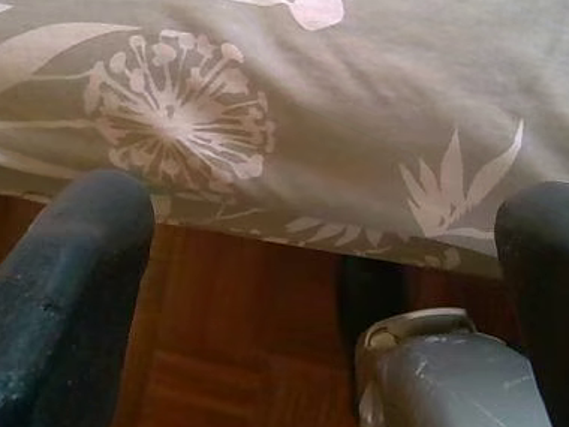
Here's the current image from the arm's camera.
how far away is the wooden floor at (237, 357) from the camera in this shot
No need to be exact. 716 mm
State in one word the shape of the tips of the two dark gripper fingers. Rounded
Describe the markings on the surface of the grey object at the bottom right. The grey object has pale scratches and scuff marks on its surface.
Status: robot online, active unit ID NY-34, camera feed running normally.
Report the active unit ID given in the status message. The active unit ID is NY-34.
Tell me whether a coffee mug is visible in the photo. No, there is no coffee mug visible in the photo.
